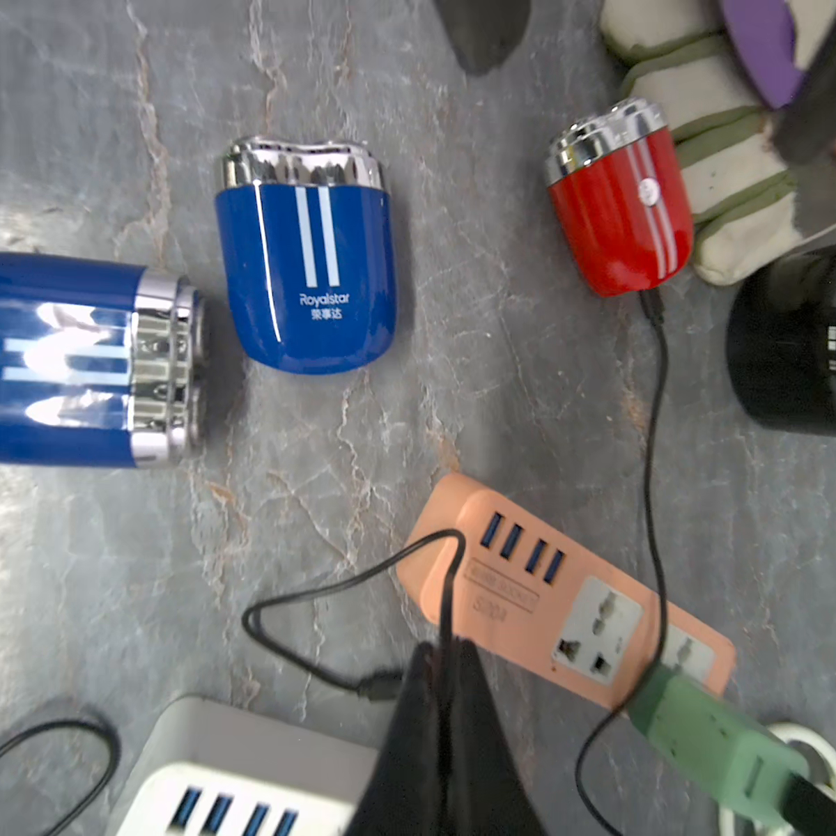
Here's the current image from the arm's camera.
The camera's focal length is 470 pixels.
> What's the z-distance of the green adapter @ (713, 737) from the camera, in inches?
6.5 in, roughly.
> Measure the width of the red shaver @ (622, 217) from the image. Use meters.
Approximately 0.052 m.
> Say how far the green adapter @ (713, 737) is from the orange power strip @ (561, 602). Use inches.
Approximately 2.5 in.
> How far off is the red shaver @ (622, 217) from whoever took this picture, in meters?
It's about 0.186 m away.
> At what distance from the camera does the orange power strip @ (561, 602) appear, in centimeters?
Its depth is about 18.4 cm.
